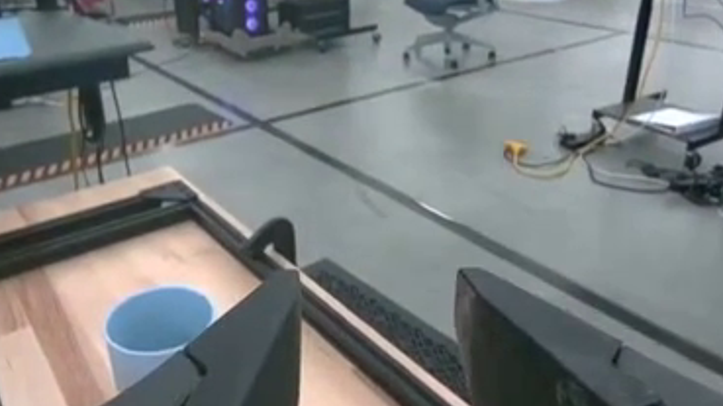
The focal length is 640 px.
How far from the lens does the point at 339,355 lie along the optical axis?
585mm

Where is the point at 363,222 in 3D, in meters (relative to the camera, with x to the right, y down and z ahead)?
(0.002, 0.076, 2.556)

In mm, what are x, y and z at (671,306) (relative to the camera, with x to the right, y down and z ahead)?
(959, 322, 2054)

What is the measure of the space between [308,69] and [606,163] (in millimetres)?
2202

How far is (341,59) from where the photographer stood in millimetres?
4635

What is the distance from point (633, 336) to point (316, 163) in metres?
1.61

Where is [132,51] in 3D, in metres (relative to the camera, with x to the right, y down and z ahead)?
(-0.407, -0.267, 1.088)

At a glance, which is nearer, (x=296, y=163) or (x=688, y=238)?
(x=688, y=238)

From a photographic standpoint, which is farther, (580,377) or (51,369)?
(51,369)

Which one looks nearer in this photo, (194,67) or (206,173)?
(206,173)

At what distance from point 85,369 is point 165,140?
9.596 ft

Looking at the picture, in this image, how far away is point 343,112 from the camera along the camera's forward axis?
12.014ft

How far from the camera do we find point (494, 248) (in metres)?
2.37

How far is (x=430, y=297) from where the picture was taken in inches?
83.06

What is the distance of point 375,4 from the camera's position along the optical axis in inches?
215.92

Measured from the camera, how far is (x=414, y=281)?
219.1cm

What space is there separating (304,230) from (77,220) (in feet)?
5.69

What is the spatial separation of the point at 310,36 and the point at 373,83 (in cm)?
90.8

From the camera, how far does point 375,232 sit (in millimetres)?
2477

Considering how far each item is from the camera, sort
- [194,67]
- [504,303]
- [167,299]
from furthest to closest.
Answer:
[194,67] → [167,299] → [504,303]

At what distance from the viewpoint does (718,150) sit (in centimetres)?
306.9

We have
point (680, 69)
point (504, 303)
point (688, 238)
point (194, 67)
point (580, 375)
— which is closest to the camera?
point (580, 375)

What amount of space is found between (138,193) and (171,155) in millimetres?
2407
